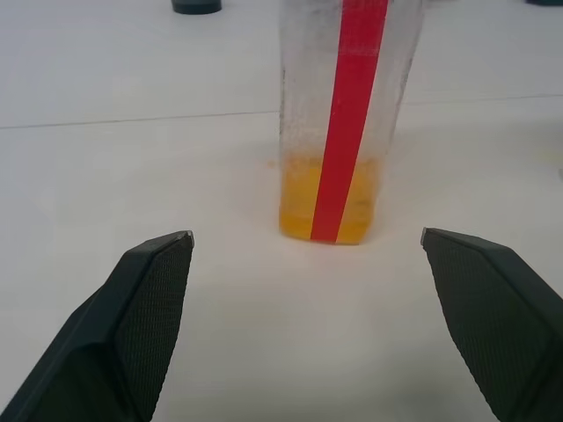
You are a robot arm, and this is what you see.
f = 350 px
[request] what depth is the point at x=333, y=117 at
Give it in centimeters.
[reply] 12.4cm
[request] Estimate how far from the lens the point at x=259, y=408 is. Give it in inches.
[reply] 4.0in
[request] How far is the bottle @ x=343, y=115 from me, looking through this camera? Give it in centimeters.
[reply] 12.3cm
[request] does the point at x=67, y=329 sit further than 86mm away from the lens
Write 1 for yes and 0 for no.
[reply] 0
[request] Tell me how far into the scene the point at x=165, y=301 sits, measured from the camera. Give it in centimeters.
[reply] 7.9cm
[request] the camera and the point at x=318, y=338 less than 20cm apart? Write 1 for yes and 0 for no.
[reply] 1
